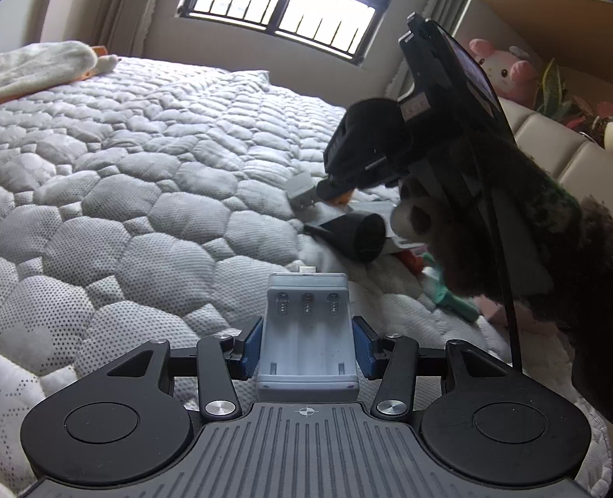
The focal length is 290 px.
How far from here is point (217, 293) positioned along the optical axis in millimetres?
196

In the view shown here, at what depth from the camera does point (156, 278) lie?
182 millimetres

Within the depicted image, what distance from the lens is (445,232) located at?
146 mm

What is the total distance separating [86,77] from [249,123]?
0.546 metres

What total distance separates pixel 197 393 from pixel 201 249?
118 millimetres

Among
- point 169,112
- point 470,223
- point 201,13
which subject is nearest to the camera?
point 470,223

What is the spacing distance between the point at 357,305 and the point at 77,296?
0.211 m

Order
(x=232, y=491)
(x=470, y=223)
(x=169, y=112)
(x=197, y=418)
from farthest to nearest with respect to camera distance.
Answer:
(x=169, y=112), (x=470, y=223), (x=197, y=418), (x=232, y=491)

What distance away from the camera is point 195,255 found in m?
0.213

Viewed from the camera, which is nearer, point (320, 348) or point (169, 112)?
point (320, 348)

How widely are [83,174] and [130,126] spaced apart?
0.557 ft

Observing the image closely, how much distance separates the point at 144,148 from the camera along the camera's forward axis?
31.3cm

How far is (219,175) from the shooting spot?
1.032ft

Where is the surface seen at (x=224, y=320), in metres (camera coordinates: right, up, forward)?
(-0.054, -0.047, 0.182)

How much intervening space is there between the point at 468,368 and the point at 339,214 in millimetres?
289

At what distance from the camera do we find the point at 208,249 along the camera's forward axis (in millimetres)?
224

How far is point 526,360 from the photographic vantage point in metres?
0.269

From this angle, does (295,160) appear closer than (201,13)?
Yes

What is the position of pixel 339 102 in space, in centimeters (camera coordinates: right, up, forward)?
(24.2, 107.4, 193.2)

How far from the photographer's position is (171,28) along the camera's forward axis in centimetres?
145.8

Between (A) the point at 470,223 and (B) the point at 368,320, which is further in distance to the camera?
(B) the point at 368,320

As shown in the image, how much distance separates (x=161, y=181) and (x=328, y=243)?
18.3 cm

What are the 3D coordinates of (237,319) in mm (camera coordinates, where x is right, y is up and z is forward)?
(-46, -47, 186)
